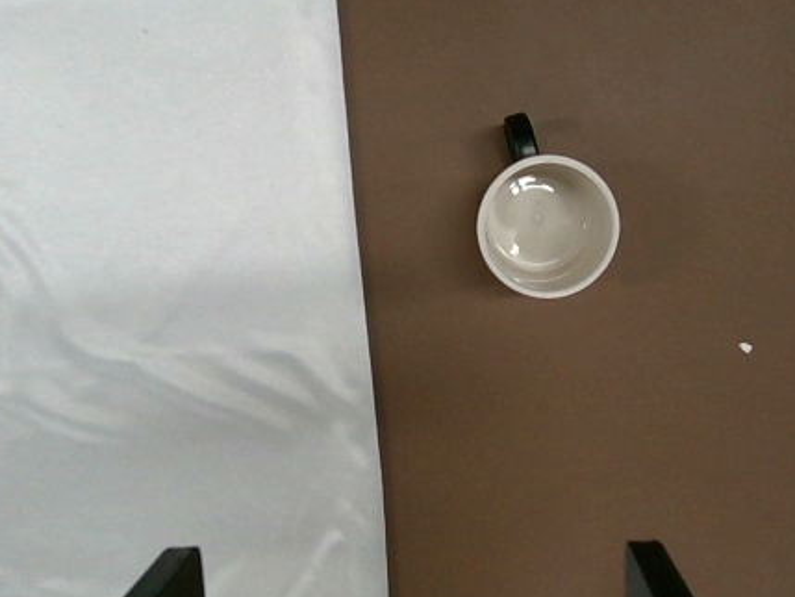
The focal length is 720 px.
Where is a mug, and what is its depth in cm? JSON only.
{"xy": [547, 221], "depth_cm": 55.4}
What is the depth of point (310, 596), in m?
0.619
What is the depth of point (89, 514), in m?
0.609
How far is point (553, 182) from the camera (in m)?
0.544
